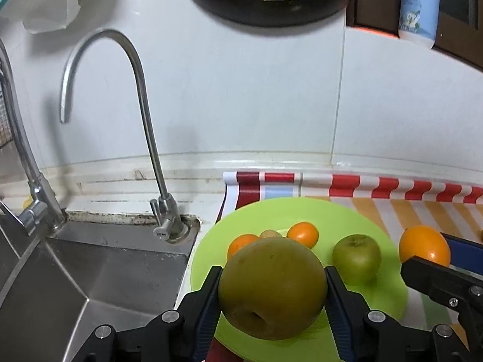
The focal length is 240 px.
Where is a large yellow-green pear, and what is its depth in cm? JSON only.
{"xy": [271, 288], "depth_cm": 8.8}
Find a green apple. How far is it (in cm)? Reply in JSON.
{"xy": [356, 259], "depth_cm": 20.7}
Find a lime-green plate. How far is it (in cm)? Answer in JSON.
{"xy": [388, 296], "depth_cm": 20.6}
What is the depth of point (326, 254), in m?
0.262
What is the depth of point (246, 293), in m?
0.087
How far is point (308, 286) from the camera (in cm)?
9.3
